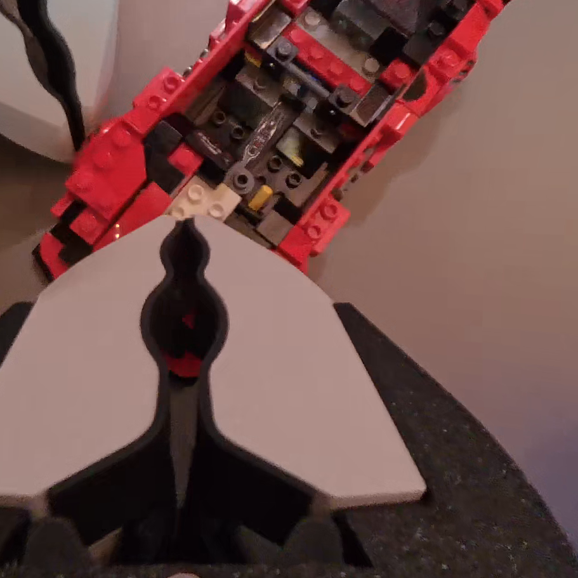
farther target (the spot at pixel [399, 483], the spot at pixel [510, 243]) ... the spot at pixel [510, 243]
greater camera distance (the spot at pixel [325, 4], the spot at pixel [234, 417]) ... the spot at pixel [325, 4]
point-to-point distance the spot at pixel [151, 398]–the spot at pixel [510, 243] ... 0.15 m
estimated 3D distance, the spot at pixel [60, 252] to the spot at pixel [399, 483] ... 0.11 m
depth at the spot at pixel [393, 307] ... 0.18 m
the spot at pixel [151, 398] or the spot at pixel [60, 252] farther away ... the spot at pixel [60, 252]
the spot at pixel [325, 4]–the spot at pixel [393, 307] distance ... 0.10 m
